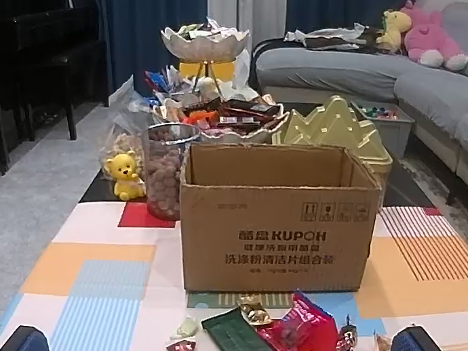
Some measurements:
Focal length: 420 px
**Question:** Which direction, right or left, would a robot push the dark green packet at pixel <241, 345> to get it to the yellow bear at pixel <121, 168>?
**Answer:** left

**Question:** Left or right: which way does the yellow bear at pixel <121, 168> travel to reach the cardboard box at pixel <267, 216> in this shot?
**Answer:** right

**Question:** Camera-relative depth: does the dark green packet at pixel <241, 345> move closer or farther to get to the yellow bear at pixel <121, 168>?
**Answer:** farther

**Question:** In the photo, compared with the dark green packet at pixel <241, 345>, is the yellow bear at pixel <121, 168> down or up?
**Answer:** up

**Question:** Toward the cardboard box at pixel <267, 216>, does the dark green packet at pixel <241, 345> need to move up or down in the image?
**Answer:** up

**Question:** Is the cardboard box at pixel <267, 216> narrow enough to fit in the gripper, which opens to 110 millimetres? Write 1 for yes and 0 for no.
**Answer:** 0

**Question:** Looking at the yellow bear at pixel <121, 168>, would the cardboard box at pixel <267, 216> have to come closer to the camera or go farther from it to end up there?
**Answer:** farther

